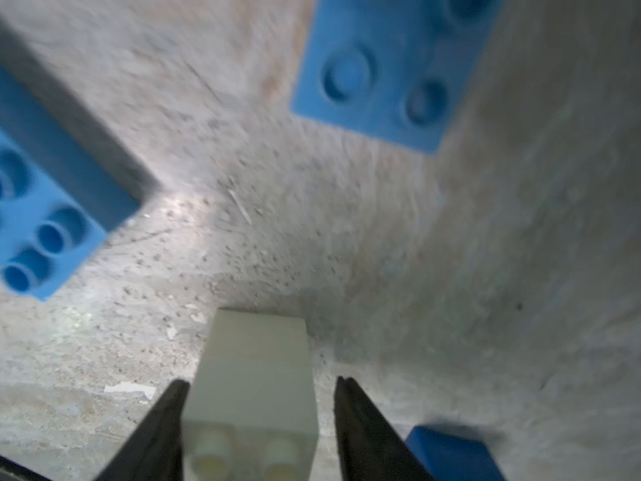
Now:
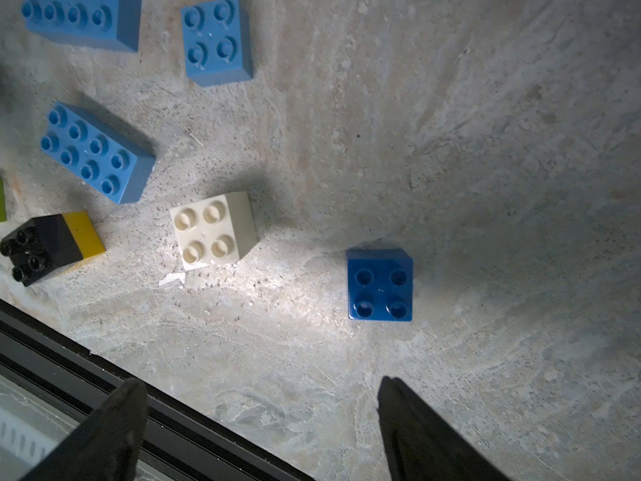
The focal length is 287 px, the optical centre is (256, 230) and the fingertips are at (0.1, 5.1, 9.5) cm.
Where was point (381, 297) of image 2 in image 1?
out of view
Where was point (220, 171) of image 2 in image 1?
[269, 274]
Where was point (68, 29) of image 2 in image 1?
out of view
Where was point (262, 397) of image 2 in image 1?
out of view
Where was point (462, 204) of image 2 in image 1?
[584, 422]
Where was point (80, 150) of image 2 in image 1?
out of view
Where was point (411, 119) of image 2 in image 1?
[604, 312]
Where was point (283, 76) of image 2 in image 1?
[458, 165]
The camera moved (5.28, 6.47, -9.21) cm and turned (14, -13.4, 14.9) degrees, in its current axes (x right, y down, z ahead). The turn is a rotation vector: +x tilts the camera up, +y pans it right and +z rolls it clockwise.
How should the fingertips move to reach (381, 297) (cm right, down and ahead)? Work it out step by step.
Match in image 1: out of view, so can't triangulate
Depth ≈ 15.0 cm
Right of the camera ≈ 6.6 cm
Down from the camera ≈ 3.2 cm
From the fingertips = (right, down, depth) − fingertips = (6.6, 3.2, 15.0) − (0.1, 5.1, 9.5) = (6.5, -1.9, 5.5) cm
Between the fingers? no
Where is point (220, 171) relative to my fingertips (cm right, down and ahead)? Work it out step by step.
Match in image 1: (269, 274)
Lens distortion: small
With the camera's turn undone = (269, 274) rotated by (-14, 13.4, -14.9) degrees = (364, 339)
Parallax in y = 339 − 171 = 168 px
Pixels from centre = 339 − 230 = 109 px
Depth = (focal length × move down − pixels from centre × move ahead) / parallax = (287 × 6.47 − 109 × (-9.21)) / 168 = (1856.89 − (-1003.89)) / 168 = 2860.78 / 168 = 17.0 cm
Right of the camera ≈ -2.1 cm
Down from the camera ≈ -3.3 cm
From the fingertips = (right, down, depth) − fingertips = (-2.1, -3.3, 17.0) − (0.1, 5.1, 9.5) = (-2.2, -8.4, 7.5) cm
Between the fingers? no
